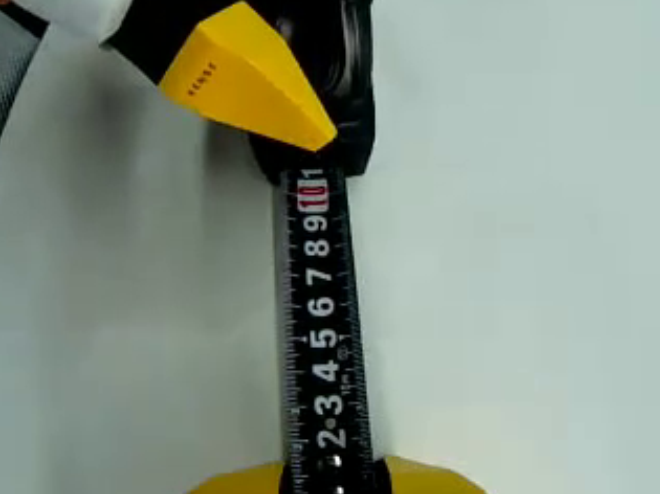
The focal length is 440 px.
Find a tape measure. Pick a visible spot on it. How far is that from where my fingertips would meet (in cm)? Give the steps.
Where the fingertips would meet: pixel (353, 456), depth ≈ 12.5 cm
Tape measure: pixel (330, 459), depth ≈ 11.2 cm
Ahead = object depth - fingertip depth = 11.2 - 12.5 = -1.3 cm
Right of the fingertips ≈ -0.7 cm
Down from the fingertips ≈ -0.6 cm
Straight-line distance = sqrt(ahead^2 + right^2 + down^2) = sqrt((-1.3)^2 + (-0.7)^2 + (-0.6)^2) = 1.6 cm
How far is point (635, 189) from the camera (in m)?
0.159
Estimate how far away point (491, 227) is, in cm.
15.5
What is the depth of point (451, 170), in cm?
16.5
